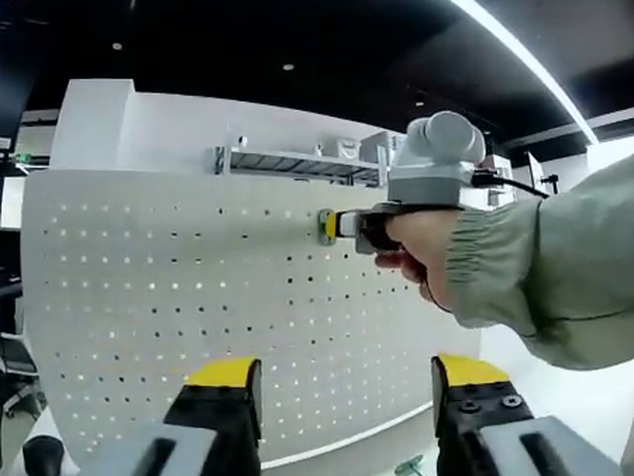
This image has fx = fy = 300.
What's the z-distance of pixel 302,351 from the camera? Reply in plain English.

The distance from the camera to pixel 302,351 is 34.0 centimeters.

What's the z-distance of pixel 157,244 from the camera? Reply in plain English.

The distance from the camera to pixel 157,244 is 27.2 centimeters.

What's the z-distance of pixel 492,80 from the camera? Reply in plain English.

The distance from the camera to pixel 492,80 is 263.5 centimeters.

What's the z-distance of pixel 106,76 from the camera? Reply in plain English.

The distance from the camera to pixel 106,76 is 200.0 centimeters.

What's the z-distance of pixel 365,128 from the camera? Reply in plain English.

The distance from the camera to pixel 365,128 is 341.7 centimeters.

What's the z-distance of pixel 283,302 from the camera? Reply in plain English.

The distance from the camera to pixel 283,302 is 33.2 centimeters.

